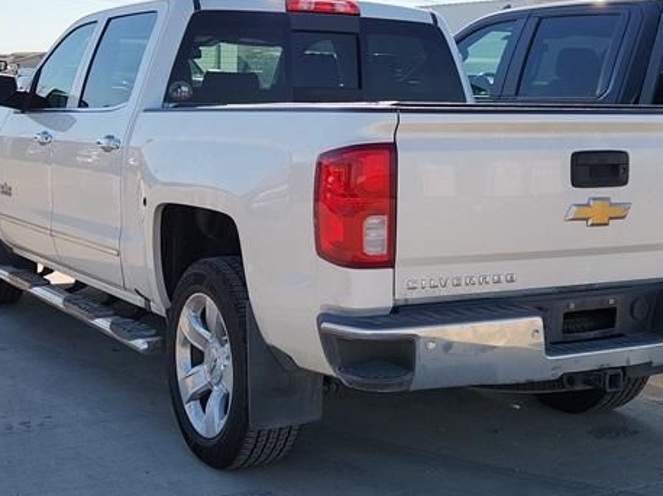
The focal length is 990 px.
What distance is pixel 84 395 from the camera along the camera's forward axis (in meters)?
5.30

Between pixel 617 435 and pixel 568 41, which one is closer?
pixel 617 435

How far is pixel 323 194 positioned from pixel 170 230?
1.47 metres

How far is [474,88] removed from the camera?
22.7ft

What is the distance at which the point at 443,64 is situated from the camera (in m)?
5.72

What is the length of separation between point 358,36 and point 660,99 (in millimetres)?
1810

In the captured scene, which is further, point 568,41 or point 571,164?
point 568,41

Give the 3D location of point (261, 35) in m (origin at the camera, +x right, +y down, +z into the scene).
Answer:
(-0.37, -1.12, 5.21)

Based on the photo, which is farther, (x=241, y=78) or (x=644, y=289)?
(x=241, y=78)

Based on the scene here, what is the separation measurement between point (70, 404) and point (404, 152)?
2.67 m

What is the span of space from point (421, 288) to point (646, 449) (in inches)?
72.8

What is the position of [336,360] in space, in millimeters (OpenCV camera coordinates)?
(18, 387, 3409)

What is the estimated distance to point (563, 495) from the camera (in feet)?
13.3

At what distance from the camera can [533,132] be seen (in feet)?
11.6

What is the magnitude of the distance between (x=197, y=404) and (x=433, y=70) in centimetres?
246

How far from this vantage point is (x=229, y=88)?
5.04 m

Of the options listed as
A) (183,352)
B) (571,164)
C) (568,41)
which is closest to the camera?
(571,164)

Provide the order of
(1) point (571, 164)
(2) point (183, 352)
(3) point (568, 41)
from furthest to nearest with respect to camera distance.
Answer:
1. (3) point (568, 41)
2. (2) point (183, 352)
3. (1) point (571, 164)

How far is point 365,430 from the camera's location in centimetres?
482

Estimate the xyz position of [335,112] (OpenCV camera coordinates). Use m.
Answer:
(0.01, -0.47, 3.39)

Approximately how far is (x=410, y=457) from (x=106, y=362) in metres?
2.25

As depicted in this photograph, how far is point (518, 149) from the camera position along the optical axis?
3.50m

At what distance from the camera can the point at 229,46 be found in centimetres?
514
